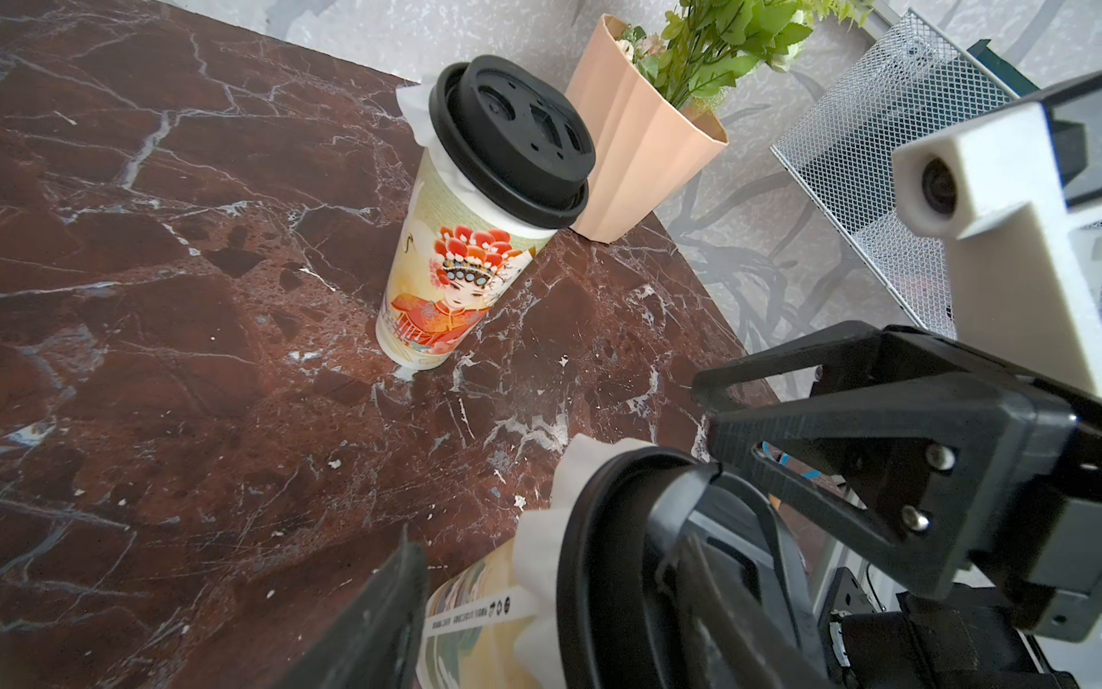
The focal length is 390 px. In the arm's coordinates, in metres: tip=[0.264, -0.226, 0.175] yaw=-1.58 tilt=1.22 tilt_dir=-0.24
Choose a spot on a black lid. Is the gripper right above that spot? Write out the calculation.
Black lid: at (511, 127)
Spot straight below the gripper: (543, 564)
Gap right in the picture ≈ -0.029 m
Gap up in the picture ≈ 0.156 m
Picture right, in the arm's axes = (cos(yaw), sin(yaw)) = (cos(-1.58), sin(-1.58)) = (-0.009, -1.000)
Picture up, in the arm's axes = (-sin(yaw), cos(yaw)) = (1.000, -0.009)
Move = gap right × picture right + gap up × picture up = -0.029 × (-0.009, -1.000) + 0.156 × (1.000, -0.009) = (0.156, 0.028) m
Target = tip + move = (0.264, -0.226) + (0.156, 0.028) = (0.420, -0.198) m
Length of the move = √(0.156² + 0.028²) = 0.158 m
Lined up (within 0.02 m)? 0.158 ≥ 0.02, so no
